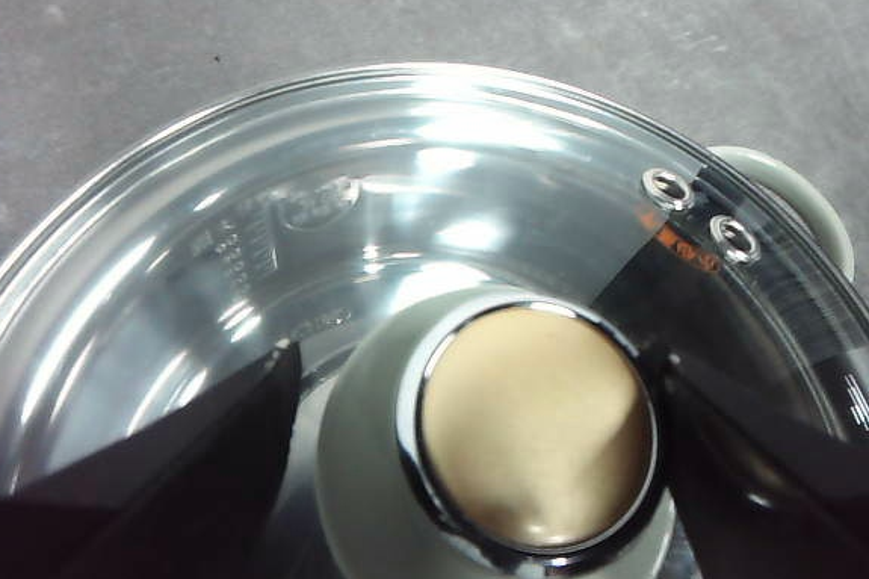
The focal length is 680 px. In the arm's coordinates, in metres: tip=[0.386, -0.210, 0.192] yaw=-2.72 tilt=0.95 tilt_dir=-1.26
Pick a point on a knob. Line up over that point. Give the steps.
Knob: at (528, 442)
Spot straight below the gripper: (470, 361)
Error right in the picture ≈ 0.007 m
Error up in the picture ≈ -0.019 m
Picture right, in the arm's axes = (cos(yaw), sin(yaw)) = (cos(-2.72), sin(-2.72)) = (-0.912, -0.409)
Picture up, in the arm's axes = (-sin(yaw), cos(yaw)) = (0.409, -0.912)
Move = error right * picture right + error up * picture up = 0.007 * (-0.912, -0.409) + (-0.019) * (0.409, -0.912) = (-0.014, 0.014) m
Target = tip + move = (0.386, -0.210) + (-0.014, 0.014) = (0.372, -0.196) m
Length of the move = sqrt((-0.014)^2 + 0.014^2) = 0.01980 m
Lined up already (within 0.02 m)? 0.01980 < 0.02, so yes
